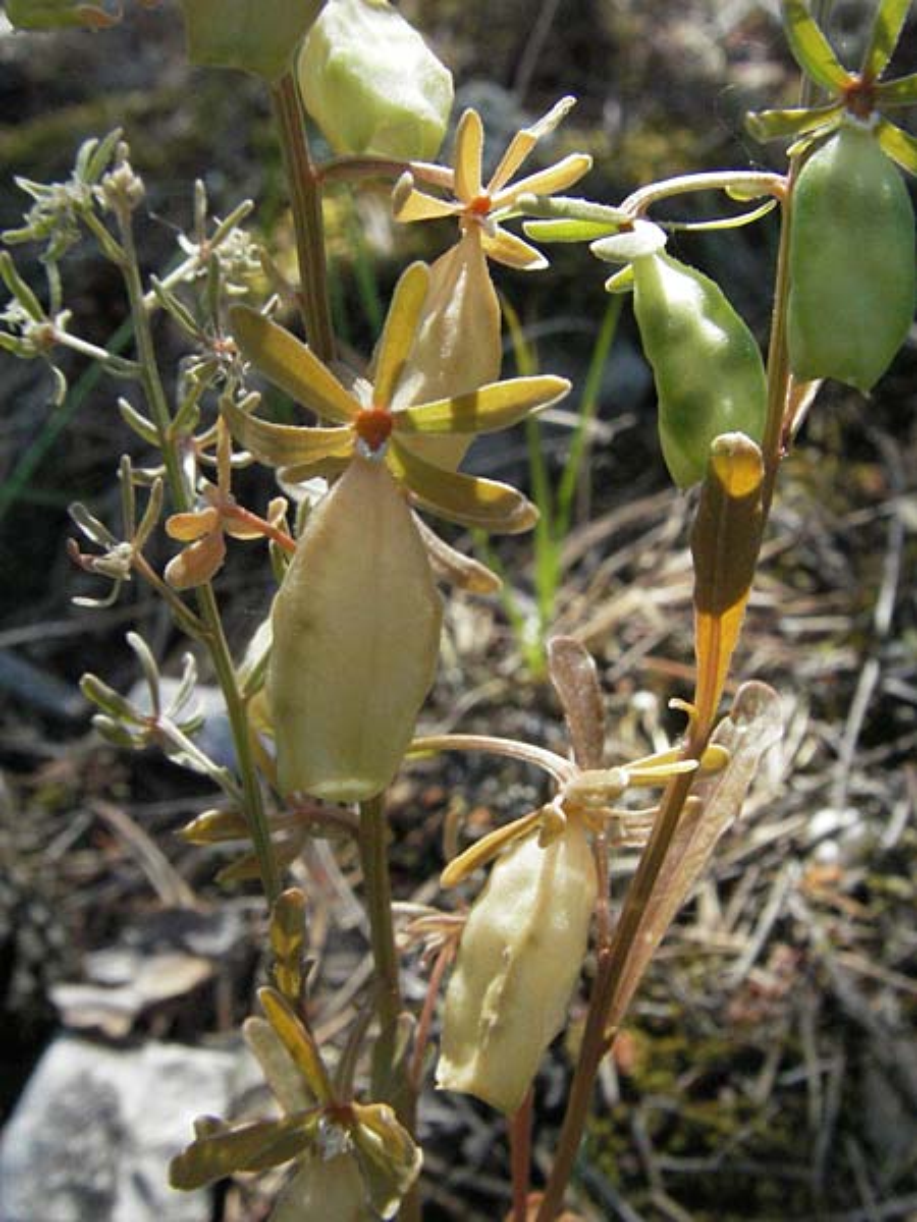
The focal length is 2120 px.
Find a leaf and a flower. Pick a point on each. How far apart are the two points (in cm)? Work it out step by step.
Leaf: at (704, 829), depth ≈ 10.7 cm
Flower: at (382, 418), depth ≈ 8.9 cm
Gap across the image ≈ 2.5 cm
Depth gap = 10.7 - 8.9 = 1.8 cm
Distance = √(gap across the image² + depth gap²) = √(2.5² + 1.8²) = 3.1 cm
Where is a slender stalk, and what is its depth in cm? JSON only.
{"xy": [204, 593], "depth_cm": 10.2}
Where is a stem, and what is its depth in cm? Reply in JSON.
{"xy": [669, 801], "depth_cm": 10.1}
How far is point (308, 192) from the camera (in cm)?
9.3
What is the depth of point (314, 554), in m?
0.09
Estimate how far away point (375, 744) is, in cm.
8.8
